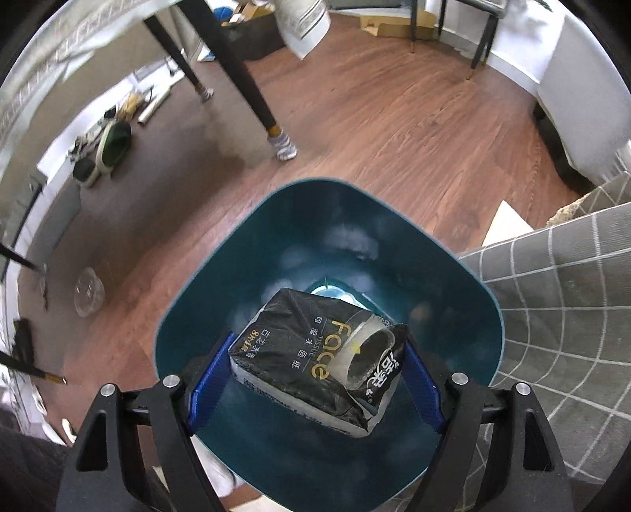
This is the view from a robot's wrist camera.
Depth comparison of the point at (226, 312) and the point at (481, 103): the farther is the point at (481, 103).
Between the point at (227, 243) and the point at (263, 392), the one lying at greater depth is the point at (227, 243).
Taking depth into account, the point at (263, 392) and the point at (145, 116) are 45.8 in apart.
The camera's distance to the point at (145, 116) comes out to 27.6 in.
The camera is separated from the point at (404, 97) by 23.9 in.
The camera's distance to the point at (170, 201) comes out to 21.7 in.
